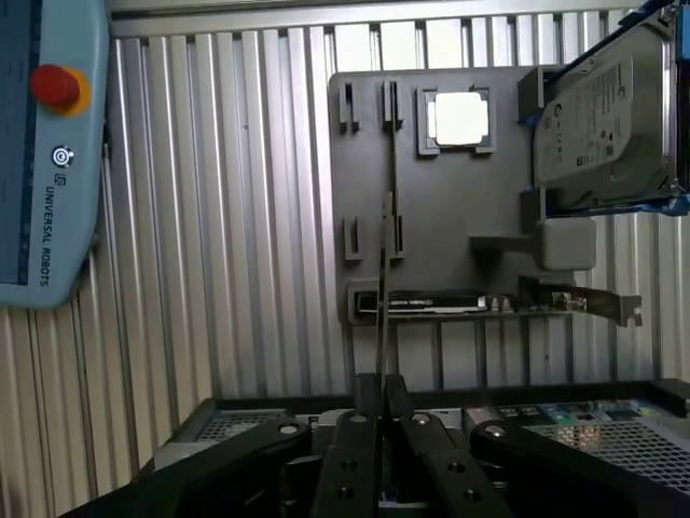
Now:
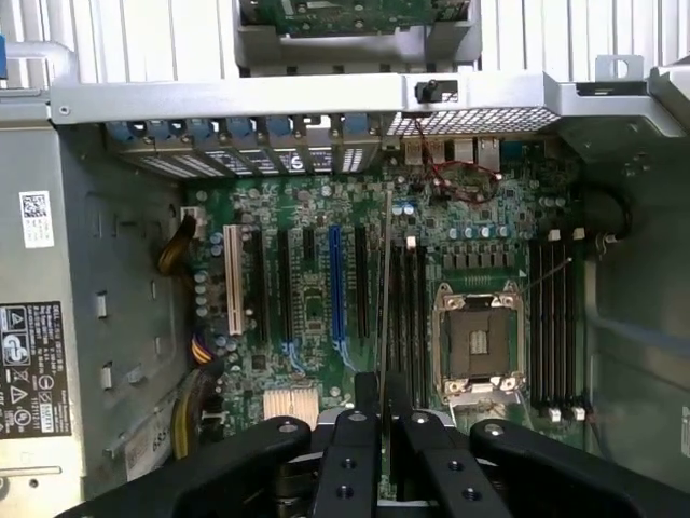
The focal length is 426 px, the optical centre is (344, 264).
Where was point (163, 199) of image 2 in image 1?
hidden
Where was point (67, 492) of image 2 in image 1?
out of view
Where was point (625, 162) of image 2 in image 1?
out of view
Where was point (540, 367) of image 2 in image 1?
out of view
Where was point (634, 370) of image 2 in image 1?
out of view
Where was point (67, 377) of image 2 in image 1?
out of view
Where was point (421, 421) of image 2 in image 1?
on the gripper
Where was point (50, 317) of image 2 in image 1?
out of view
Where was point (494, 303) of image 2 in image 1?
out of view
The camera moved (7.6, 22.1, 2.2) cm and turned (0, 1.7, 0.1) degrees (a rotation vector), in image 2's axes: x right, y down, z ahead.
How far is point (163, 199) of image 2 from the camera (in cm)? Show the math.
Same point in image 1: hidden, so can't triangulate
Depth by eye: about 31.3 cm
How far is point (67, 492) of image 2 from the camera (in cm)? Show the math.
Same point in image 1: out of view, so can't triangulate
Depth by eye: about 20.4 cm
